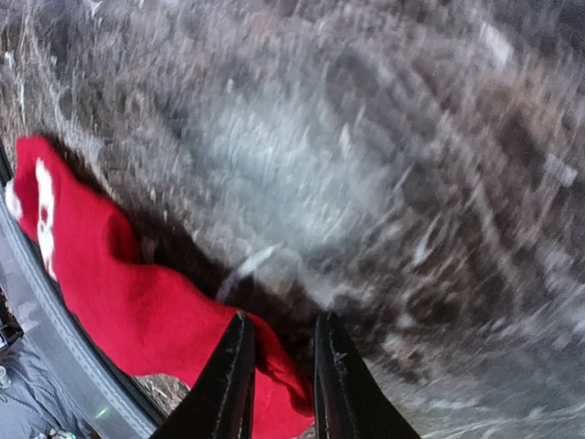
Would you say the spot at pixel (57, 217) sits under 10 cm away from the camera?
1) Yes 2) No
2
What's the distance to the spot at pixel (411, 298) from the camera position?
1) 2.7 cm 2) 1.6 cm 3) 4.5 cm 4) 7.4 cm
4
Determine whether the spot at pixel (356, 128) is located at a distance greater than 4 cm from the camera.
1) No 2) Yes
2
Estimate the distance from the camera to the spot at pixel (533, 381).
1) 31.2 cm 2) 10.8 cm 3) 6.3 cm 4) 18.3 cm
3
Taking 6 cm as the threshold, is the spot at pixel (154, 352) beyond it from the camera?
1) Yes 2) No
1
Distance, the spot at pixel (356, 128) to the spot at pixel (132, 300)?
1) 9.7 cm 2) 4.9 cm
1
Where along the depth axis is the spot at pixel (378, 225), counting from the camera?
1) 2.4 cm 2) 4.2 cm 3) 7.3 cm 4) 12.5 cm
3
